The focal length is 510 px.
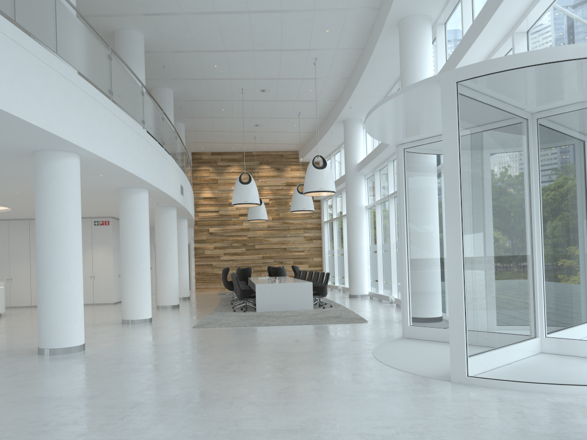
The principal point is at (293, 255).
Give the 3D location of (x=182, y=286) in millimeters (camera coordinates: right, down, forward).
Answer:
(-4166, 1185, 19093)

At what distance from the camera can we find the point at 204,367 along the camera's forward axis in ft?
20.9

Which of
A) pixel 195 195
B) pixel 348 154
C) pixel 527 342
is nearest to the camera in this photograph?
pixel 527 342

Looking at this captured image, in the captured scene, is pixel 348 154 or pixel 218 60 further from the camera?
pixel 348 154

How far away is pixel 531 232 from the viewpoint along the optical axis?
4770 mm

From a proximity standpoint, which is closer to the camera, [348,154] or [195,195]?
[348,154]

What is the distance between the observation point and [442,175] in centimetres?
767

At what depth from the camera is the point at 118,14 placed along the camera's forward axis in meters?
10.9

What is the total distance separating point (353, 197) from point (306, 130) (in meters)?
4.98

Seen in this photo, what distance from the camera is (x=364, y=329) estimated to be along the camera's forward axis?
30.9 feet

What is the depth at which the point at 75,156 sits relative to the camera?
7.93 meters

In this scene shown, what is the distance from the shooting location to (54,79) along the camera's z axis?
687 cm

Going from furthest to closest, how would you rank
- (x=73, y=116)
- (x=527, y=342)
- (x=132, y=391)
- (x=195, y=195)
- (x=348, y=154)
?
1. (x=195, y=195)
2. (x=348, y=154)
3. (x=73, y=116)
4. (x=132, y=391)
5. (x=527, y=342)

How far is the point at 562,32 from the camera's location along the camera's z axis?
5.71 m

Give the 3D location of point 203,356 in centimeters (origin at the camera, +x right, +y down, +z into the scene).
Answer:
(-126, 142, 711)

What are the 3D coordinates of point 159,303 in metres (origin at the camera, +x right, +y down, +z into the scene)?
(-4.04, 1.47, 15.34)

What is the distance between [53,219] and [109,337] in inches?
106

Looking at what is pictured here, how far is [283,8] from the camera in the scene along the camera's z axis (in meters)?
10.9

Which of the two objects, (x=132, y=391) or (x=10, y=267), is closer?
(x=132, y=391)

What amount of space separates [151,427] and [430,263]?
5.14 m

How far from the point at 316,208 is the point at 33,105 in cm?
1893

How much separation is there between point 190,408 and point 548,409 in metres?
3.05

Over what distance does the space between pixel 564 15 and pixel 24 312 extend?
15.7 m
